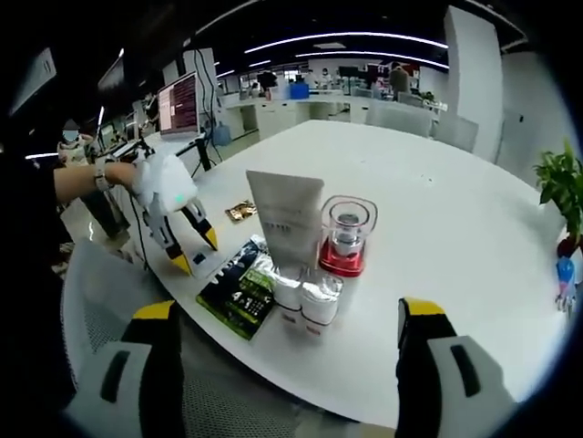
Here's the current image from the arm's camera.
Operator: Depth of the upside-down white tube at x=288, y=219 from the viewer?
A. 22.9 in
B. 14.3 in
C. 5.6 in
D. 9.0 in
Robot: C.
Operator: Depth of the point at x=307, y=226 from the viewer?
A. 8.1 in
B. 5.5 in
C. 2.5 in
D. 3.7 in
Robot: B.
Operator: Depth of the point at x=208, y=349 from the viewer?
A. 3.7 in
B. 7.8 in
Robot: B.
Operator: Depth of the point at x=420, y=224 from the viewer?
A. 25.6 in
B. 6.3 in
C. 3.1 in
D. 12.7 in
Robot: D.
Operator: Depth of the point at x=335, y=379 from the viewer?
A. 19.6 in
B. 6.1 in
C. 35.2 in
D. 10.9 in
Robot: B.
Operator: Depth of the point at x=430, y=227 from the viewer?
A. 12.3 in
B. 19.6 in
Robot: A.
